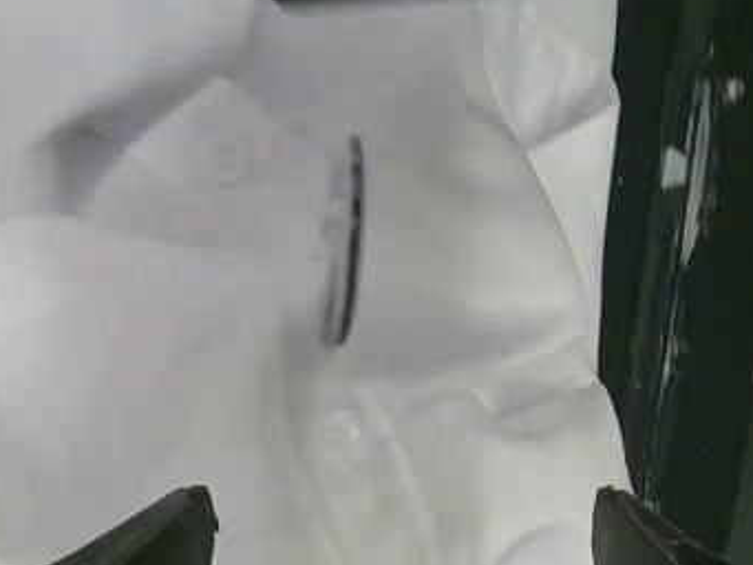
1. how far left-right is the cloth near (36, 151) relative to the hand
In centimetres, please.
Something like 9.6 cm left.
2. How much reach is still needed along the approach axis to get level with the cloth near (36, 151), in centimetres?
10.8 cm or so.
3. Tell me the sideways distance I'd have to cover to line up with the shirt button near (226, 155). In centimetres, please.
4.8 cm left or so.
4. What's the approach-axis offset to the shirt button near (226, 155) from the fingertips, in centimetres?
The shirt button near (226, 155): 11.2 cm.
